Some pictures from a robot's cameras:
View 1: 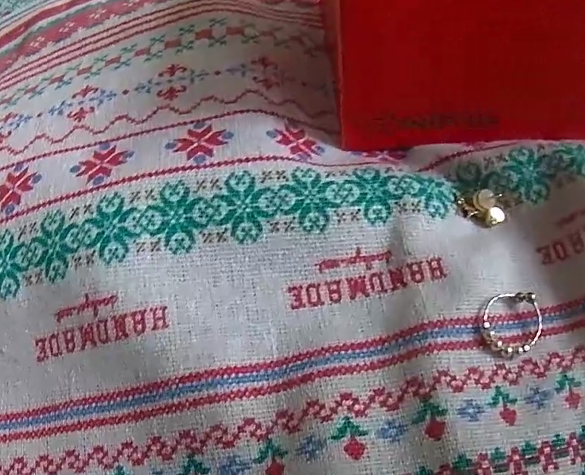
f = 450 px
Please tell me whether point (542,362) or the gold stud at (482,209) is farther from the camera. the gold stud at (482,209)
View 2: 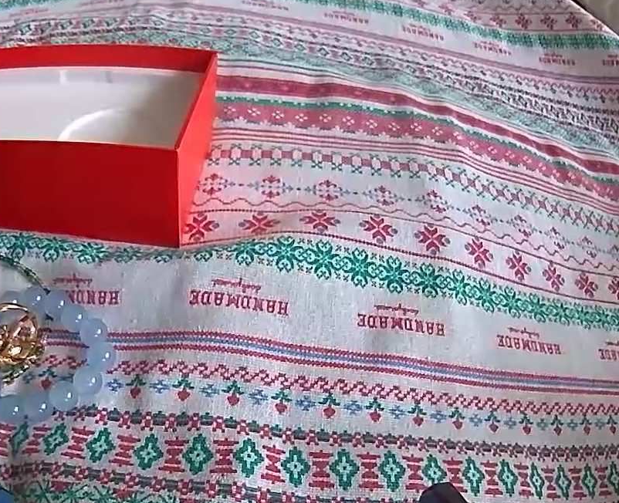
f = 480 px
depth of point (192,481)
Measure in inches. about 5.5 inches
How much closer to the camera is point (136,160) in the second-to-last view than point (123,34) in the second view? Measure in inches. 6.2 inches
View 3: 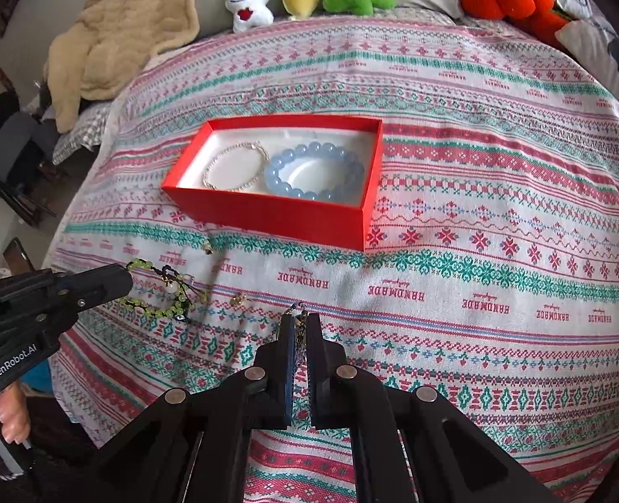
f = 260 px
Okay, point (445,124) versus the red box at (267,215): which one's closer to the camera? the red box at (267,215)
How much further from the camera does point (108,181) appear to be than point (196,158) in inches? about 3.6 inches
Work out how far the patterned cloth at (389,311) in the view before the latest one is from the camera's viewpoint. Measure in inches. about 8.3 inches
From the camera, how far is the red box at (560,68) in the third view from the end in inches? about 5.3 inches
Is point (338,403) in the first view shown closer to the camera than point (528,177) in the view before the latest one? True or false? true
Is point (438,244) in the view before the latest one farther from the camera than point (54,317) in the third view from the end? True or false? true
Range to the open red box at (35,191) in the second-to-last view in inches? about 7.3 inches
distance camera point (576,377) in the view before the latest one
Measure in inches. about 8.3 inches
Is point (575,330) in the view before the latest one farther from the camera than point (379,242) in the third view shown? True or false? true
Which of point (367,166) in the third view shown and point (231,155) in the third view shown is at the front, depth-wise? point (367,166) in the third view shown
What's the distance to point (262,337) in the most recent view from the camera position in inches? about 7.4 inches
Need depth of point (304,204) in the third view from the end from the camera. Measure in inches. about 5.6 inches
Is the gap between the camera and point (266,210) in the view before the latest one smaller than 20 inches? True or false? true
